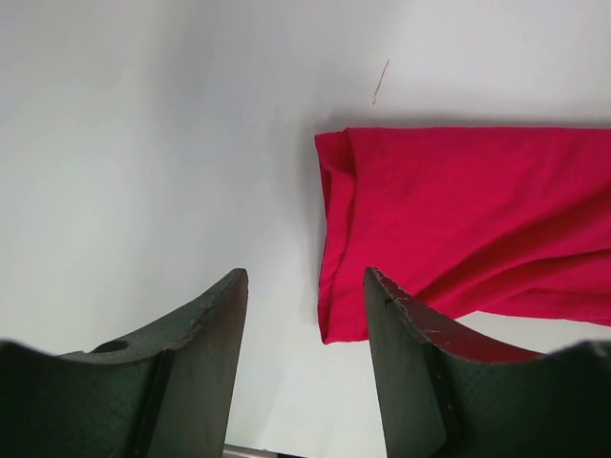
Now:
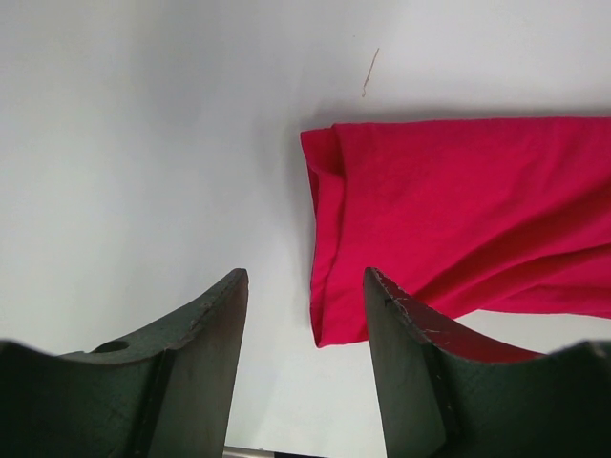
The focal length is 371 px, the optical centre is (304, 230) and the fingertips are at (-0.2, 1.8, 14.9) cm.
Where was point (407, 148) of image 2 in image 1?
[413, 151]
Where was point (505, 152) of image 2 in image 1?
[505, 158]
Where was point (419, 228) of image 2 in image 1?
[424, 228]
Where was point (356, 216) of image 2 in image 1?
[365, 213]
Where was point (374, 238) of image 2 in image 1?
[381, 235]
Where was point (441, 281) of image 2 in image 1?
[443, 280]
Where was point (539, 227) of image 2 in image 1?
[538, 230]
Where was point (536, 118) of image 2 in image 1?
[534, 128]
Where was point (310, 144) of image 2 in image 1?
[324, 145]
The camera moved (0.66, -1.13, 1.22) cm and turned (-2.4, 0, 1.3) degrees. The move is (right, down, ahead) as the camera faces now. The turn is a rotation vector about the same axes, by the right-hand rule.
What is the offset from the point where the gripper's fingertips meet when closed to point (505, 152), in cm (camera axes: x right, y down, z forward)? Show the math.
Same point in image 1: (505, 158)
Lens distortion: small
Without the rotation = (505, 158) rotated by (2.4, 0, -1.3) degrees = (505, 137)
Disparity in y = 137 - 152 = -15 px
Pixels from centre = 137 - 230 = -93 px
Depth = (focal length * move down - pixels from centre * move ahead) / disparity = (371 * (-1.13) - (-93) * 1.22) / (-15) = (-419.23 - (-113.46)) / (-15) = -305.77 / (-15) = 20.4 cm
Right of the camera: about 11.2 cm
Down from the camera: about -4.4 cm
Offset = (right, down, depth) - fingertips = (11.2, -4.4, 20.4) - (-0.2, 1.8, 14.9) = (11.4, -6.2, 5.5) cm
Would the fingertips close on that exact spot? no
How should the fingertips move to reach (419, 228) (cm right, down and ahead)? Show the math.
Same point in image 1: (424, 228)
Lens distortion: small
Without the rotation = (424, 228) rotated by (2.4, 0, -1.3) degrees = (424, 210)
Disparity in y = 210 - 228 = -18 px
Pixels from centre = 210 - 230 = -20 px
Depth = (focal length * move down - pixels from centre * move ahead) / disparity = (371 * (-1.13) - (-20) * 1.22) / (-18) = (-419.23 - (-24.4)) / (-18) = -394.83 / (-18) = 21.9 cm
Right of the camera = (x - centre x) * depth / focal length = (419 - 304) * 21.9 / 371 = 6.8 cm
Down from the camera = (y - centre y) * depth / focal length = (228 - 230) * 21.9 / 371 = -0.1 cm
Offset = (right, down, depth) - fingertips = (6.8, -0.1, 21.9) - (-0.2, 1.8, 14.9) = (7.0, -1.9, 7.0) cm
Would the fingertips close on that exact spot? no
